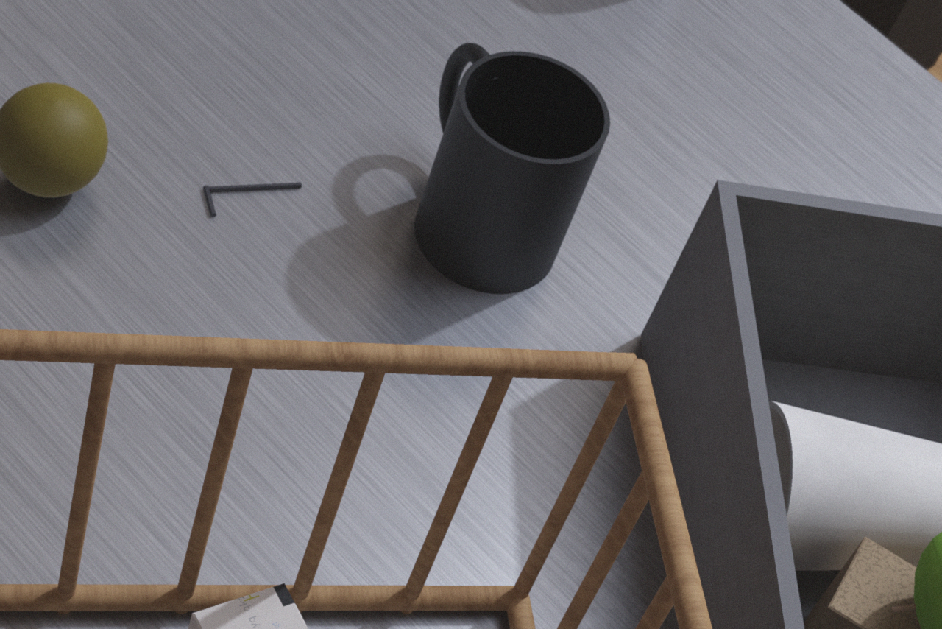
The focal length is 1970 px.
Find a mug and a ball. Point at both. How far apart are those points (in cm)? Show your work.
Mug: pixel (497, 190), depth ≈ 97.0 cm
Ball: pixel (51, 140), depth ≈ 95.2 cm
Offset across the image ≈ 21.7 cm
Depth offset = 97.0 − 95.2 = 1.8 cm
Total distance = √(offset across the image² + depth offset²) = √(21.7² + 1.8²) = 21.8 cm
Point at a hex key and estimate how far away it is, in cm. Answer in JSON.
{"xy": [243, 188], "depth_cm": 102.7}
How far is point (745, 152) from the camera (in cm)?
114.4
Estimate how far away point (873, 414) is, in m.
1.034
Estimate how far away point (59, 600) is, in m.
0.839
